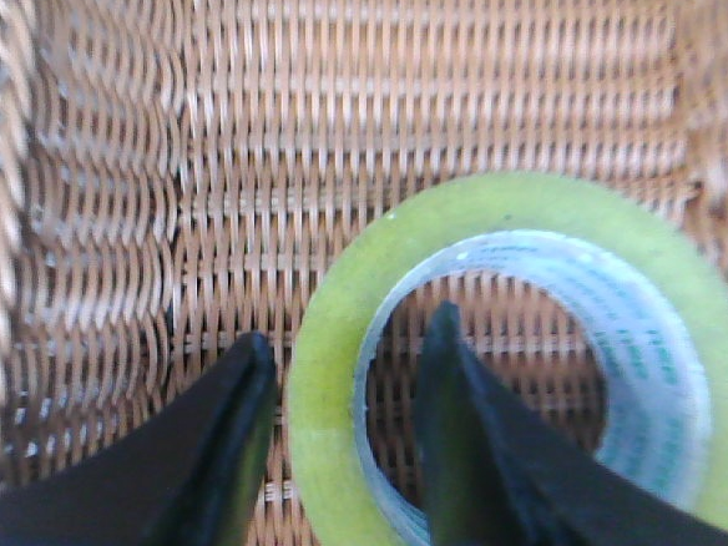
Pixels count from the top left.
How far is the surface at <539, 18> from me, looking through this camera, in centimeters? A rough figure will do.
21 centimeters.
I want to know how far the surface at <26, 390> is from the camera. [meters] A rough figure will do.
0.15 meters.
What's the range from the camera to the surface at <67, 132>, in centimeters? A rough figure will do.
16 centimeters.
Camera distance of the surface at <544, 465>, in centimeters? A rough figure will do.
8 centimeters.
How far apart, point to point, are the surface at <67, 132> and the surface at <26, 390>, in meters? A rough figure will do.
0.07 meters.
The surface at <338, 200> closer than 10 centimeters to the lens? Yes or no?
No.
